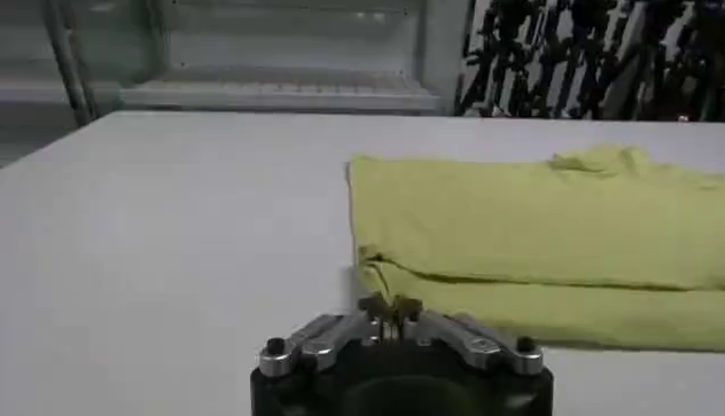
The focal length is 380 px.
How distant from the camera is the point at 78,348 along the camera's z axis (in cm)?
21.8

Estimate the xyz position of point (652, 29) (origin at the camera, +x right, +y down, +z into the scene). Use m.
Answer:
(0.977, -0.604, 1.265)

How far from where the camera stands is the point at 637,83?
1.31 metres

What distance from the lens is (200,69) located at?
1324 millimetres

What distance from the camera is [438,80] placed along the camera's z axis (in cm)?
112.6

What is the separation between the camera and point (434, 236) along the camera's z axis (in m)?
0.33

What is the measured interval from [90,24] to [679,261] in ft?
4.00

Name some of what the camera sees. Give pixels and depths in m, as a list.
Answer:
- T-shirt (537, 236): 0.342 m

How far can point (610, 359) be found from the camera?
8.83 inches

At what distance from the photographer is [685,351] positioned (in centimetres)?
23.6

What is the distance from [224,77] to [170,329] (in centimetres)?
115.1

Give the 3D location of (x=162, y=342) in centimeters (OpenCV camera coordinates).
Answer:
(-11.9, 8.0, 22.4)

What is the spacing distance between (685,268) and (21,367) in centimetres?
46.1

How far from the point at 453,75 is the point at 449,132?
1.564 feet

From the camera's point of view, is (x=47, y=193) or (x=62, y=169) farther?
(x=62, y=169)

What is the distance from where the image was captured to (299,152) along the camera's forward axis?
1.666ft

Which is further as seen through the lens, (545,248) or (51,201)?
(51,201)

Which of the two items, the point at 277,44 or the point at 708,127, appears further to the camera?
the point at 277,44
